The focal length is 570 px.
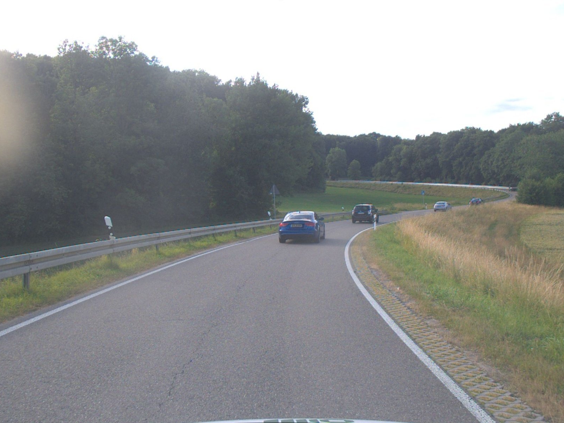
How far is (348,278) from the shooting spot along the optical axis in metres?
13.3

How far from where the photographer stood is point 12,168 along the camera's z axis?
64.4 meters

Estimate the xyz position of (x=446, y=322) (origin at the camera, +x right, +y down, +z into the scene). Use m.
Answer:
(2.43, 1.55, 8.41)

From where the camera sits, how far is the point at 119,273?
13.1 m

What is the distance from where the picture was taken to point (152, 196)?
72.4 meters

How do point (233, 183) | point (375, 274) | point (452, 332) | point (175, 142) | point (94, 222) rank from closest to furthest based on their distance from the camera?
point (452, 332) → point (375, 274) → point (94, 222) → point (175, 142) → point (233, 183)

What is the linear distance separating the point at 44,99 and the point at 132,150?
40.5 feet

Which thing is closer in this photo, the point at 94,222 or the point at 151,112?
the point at 94,222

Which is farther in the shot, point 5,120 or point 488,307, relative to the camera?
point 5,120

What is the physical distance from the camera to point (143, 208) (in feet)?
233

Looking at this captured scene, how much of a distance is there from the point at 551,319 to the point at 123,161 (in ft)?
224

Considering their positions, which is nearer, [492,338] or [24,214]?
[492,338]

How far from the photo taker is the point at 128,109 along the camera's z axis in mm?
70993

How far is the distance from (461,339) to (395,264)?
28.3 ft

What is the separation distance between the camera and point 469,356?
6312 mm

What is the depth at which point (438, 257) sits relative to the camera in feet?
58.1

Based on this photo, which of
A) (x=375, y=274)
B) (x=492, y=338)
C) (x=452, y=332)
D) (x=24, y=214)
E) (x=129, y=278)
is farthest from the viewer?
(x=24, y=214)

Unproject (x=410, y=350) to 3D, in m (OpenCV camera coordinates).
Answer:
(1.47, 1.52, 6.52)

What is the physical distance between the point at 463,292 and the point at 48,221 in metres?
59.6

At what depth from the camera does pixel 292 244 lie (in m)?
24.7

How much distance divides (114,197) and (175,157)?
29.5 feet

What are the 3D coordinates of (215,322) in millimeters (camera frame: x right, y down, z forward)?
(-925, 1463, 7873)

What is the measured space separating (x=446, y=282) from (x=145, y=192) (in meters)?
63.6
